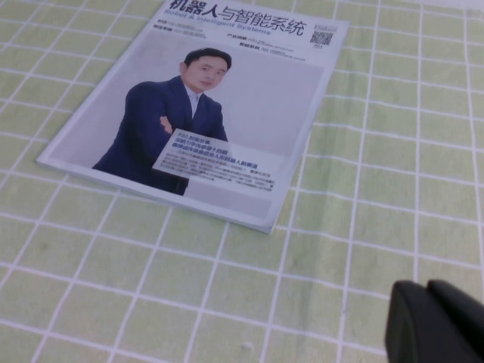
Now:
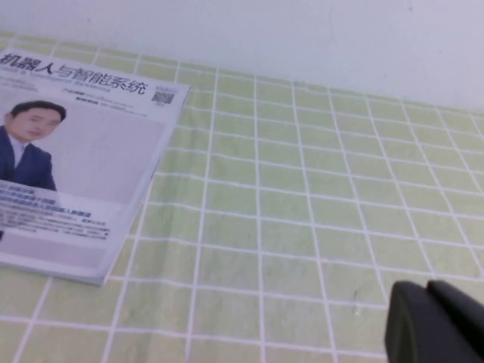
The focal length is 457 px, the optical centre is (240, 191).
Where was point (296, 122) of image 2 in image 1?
[465, 62]
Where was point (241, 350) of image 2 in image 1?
hidden
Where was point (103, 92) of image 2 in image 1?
[264, 35]
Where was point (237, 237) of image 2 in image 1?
[393, 195]
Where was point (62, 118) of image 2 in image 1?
[228, 66]
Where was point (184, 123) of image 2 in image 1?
[342, 66]
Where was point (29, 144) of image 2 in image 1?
[202, 94]
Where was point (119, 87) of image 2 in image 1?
[279, 28]
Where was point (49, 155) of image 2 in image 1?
[219, 105]
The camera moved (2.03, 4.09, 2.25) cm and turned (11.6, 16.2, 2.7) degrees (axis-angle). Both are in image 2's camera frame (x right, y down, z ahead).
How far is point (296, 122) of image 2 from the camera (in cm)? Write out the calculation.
In image 1: (465, 62)
Lens distortion: small
Corrected for the turn = (465, 62) rotated by (-11.6, -16.2, -2.7) degrees = (312, 159)
Shift in y = 159 - 122 = 37 px
Pixels from centre = 159 - 191 = -32 px
Depth = (focal length × move down - pixels from centre × move ahead) / shift = (457 × 4.09 - (-32) × 2.25) / 37 = (1869.13 - (-72)) / 37 = 1941.13 / 37 = 52.5 cm
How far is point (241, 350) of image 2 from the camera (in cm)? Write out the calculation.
In image 1: hidden, so can't triangulate
Depth by eye ≈ 29.5 cm
